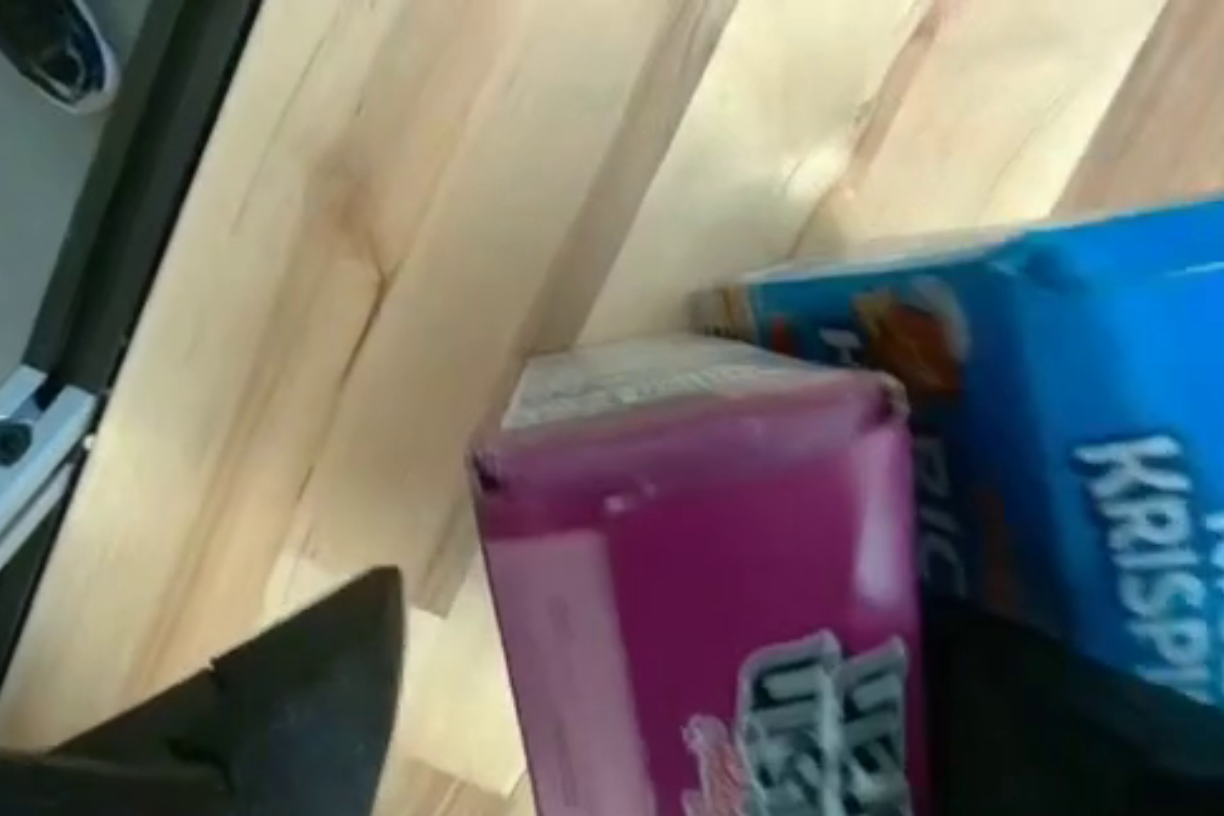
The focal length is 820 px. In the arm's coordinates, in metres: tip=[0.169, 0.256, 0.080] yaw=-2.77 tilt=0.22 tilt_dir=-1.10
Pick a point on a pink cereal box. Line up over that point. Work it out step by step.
Pink cereal box: at (708, 643)
Spot straight below the gripper: (637, 592)
Offset right in the picture ≈ 0.003 m
Offset up in the picture ≈ 0.006 m (measured parallel to the ground, though from here the point appears below the landing spot)
Picture right, in the arm's axes = (cos(yaw), sin(yaw)) = (cos(-2.77), sin(-2.77)) = (-0.932, -0.363)
Picture up, in the arm's axes = (-sin(yaw), cos(yaw)) = (0.363, -0.932)
Move = offset right · picture right + offset up · picture up = 0.003 · (-0.932, -0.363) + 0.006 · (0.363, -0.932) = (-0.001, -0.007) m
Target = tip + move = (0.169, 0.256) + (-0.001, -0.007) = (0.168, 0.249) m
Distance to move = √((-0.001)² + (-0.007)²) = 0.007 m
Lined up before the move (within 0.02 m)? 0.007 < 0.02, so yes
